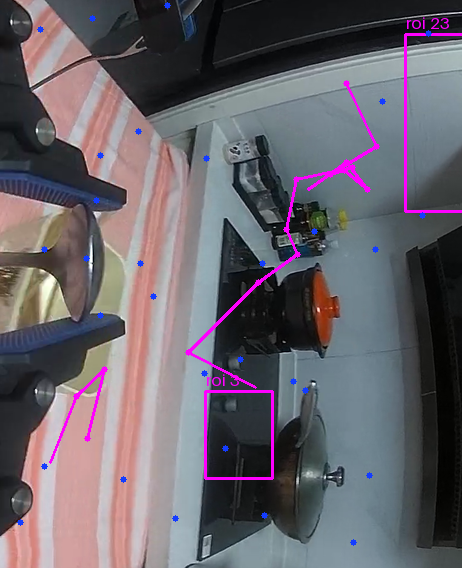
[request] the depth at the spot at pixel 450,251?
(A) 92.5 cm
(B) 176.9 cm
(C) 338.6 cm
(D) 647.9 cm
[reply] (A)
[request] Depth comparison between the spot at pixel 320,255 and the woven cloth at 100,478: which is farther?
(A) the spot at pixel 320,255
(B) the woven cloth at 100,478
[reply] (A)
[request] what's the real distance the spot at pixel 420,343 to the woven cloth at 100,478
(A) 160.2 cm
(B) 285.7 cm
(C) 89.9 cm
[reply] (C)
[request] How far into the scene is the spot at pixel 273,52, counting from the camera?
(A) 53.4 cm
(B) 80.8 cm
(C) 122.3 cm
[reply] (B)
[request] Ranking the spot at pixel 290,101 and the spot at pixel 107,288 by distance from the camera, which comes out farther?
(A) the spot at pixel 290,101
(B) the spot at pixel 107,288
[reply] (A)
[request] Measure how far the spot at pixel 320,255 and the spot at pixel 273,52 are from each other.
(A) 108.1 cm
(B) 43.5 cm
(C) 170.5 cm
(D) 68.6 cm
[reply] (D)
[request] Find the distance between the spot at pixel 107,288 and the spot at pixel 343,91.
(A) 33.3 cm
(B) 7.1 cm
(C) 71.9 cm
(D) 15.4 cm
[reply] (C)
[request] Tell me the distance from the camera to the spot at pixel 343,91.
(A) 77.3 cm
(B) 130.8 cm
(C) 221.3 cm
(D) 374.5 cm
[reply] (A)
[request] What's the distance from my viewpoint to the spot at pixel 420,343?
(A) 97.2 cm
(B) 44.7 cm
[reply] (A)
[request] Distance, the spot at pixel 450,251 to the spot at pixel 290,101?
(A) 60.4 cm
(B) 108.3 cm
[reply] (A)
